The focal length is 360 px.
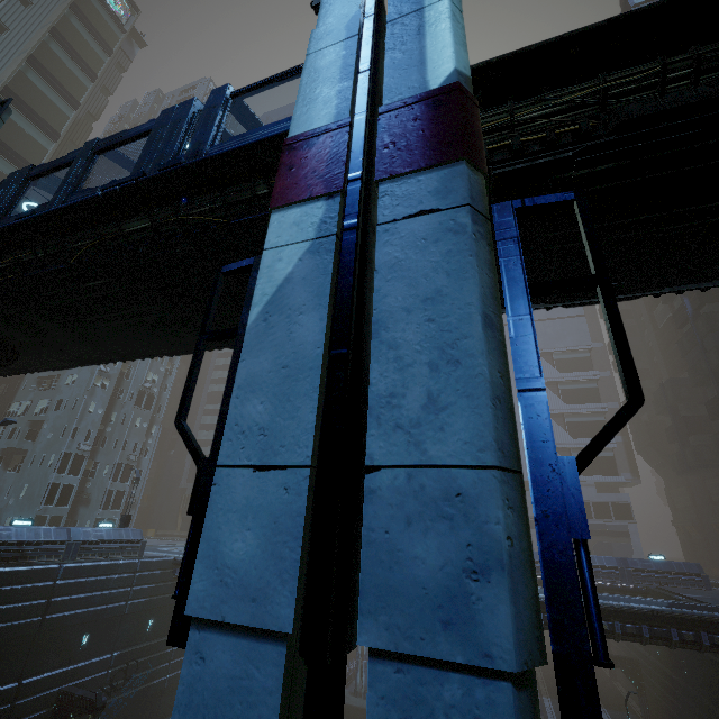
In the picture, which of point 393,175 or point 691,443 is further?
point 691,443

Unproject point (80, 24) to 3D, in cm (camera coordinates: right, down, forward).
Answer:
(-3555, -4271, 4578)

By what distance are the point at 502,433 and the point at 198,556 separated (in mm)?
2094

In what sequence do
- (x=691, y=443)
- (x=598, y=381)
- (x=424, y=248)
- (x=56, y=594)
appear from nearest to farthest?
(x=424, y=248) → (x=56, y=594) → (x=691, y=443) → (x=598, y=381)

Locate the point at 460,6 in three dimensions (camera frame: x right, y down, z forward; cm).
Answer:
(124, -435, 443)

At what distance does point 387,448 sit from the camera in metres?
2.23

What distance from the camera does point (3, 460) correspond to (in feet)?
133

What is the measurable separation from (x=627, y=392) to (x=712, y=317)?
5245cm

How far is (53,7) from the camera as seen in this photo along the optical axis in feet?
149

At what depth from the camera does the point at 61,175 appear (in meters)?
44.4

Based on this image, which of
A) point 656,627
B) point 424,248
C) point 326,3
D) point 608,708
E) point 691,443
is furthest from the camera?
point 691,443

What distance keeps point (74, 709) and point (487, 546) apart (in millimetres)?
33837

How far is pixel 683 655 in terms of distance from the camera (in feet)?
88.4

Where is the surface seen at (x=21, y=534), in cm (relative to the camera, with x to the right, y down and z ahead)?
(-2106, 1090, 2242)

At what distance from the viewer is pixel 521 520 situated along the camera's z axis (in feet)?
6.47

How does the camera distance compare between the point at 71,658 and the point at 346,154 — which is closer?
the point at 346,154

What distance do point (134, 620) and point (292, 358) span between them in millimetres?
36698

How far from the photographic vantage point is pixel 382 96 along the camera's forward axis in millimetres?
4129

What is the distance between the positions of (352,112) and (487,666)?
4.85 meters

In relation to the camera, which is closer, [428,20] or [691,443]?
[428,20]

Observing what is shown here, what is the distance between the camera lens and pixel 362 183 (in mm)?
3176

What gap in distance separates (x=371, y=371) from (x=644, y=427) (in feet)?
243

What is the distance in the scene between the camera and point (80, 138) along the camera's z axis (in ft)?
154
